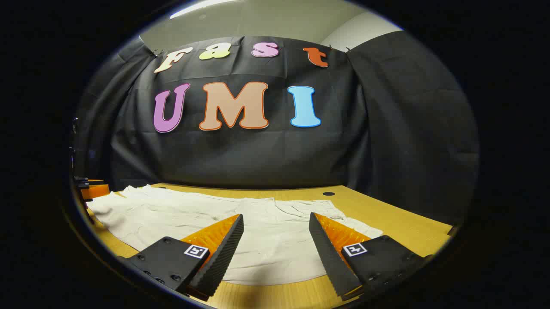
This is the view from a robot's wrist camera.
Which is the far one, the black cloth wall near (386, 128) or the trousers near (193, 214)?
black cloth wall
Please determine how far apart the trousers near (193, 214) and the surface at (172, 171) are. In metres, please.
0.514
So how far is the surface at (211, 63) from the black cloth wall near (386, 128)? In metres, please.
1.144
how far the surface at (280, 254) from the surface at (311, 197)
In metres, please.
0.388
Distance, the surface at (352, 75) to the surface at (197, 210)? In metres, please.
1.152
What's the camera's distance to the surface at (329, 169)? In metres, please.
0.693
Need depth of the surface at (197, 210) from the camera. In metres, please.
0.364
